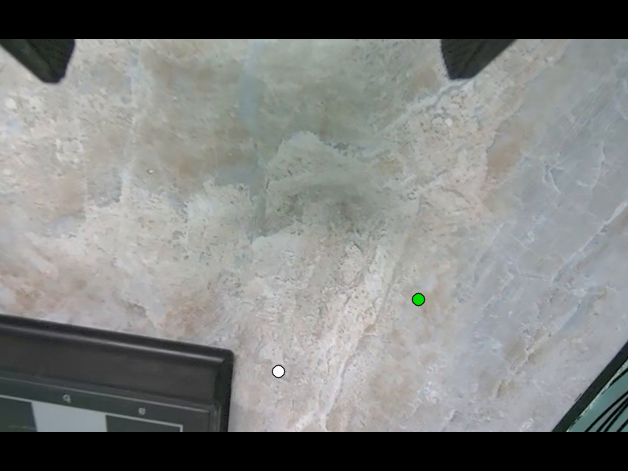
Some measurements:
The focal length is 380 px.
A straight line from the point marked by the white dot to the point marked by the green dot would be 8.7 cm long.
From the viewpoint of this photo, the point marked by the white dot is 21.8 cm away.
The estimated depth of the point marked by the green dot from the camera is 20.5 cm.
